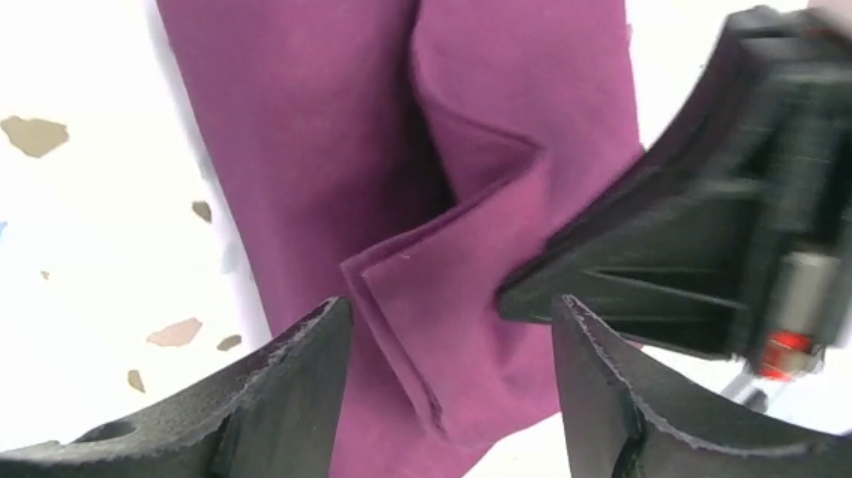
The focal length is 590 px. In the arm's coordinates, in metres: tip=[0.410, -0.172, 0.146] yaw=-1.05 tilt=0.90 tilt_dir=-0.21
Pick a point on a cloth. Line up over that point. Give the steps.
Cloth: pixel (393, 15)
Spot straight below the gripper: (397, 277)
Error right in the picture ≈ 0.046 m
Error up in the picture ≈ 0.080 m
Picture right, in the arm's axes = (cos(yaw), sin(yaw)) = (cos(-1.05), sin(-1.05)) = (0.498, -0.867)
Picture up, in the arm's axes = (-sin(yaw), cos(yaw)) = (0.867, 0.498)
Move = error right * picture right + error up * picture up = 0.046 * (0.498, -0.867) + 0.080 * (0.867, 0.498) = (0.092, 0.000) m
Target = tip + move = (0.410, -0.172) + (0.092, 0.000) = (0.502, -0.172) m
Distance to move = sqrt(0.092^2 + 0.000^2) = 0.092 m
Lined up to begin with (within 0.02 m)? 0.092 >= 0.02, so no
